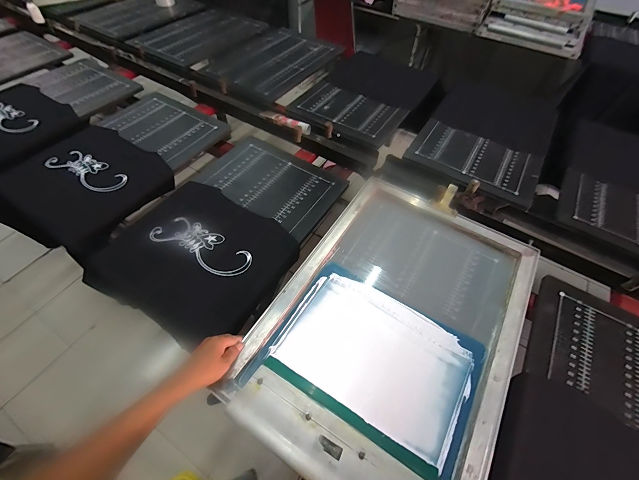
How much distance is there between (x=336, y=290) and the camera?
0.644 meters

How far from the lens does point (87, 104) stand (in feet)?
3.320

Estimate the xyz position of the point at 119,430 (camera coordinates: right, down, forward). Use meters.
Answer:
(-0.276, 0.263, 0.385)

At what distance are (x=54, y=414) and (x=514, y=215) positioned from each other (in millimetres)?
1926

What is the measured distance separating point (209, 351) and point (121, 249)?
0.404 m

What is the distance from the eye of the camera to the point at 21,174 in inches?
31.18

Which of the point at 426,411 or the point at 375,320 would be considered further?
the point at 375,320

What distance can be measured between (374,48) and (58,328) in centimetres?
268.8

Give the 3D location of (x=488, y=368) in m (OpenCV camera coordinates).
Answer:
(0.328, 0.248, 0.542)

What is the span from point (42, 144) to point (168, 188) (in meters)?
0.447

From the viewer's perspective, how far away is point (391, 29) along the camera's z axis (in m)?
2.058

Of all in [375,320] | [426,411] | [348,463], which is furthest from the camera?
[375,320]

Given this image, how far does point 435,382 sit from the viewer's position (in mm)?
539

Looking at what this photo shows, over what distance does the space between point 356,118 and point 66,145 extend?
0.947 m

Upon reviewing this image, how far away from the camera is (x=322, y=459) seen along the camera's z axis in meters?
0.435

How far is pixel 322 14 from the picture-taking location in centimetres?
184.5

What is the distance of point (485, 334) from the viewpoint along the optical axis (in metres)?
0.588

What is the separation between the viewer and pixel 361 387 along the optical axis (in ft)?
1.781

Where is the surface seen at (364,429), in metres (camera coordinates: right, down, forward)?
(0.079, 0.332, 0.489)

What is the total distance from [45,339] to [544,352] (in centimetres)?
195.5

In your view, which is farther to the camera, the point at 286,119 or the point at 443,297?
the point at 286,119

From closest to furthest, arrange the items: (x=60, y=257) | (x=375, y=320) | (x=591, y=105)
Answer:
(x=375, y=320) → (x=591, y=105) → (x=60, y=257)

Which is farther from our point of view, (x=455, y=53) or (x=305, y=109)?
(x=455, y=53)
